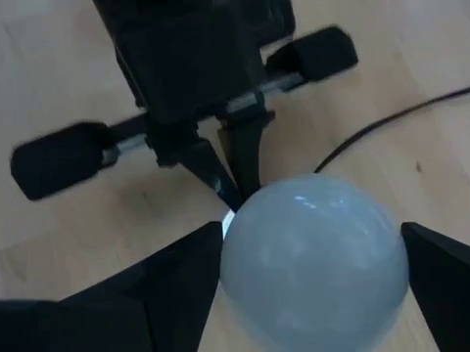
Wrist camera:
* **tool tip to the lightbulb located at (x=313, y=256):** 2cm
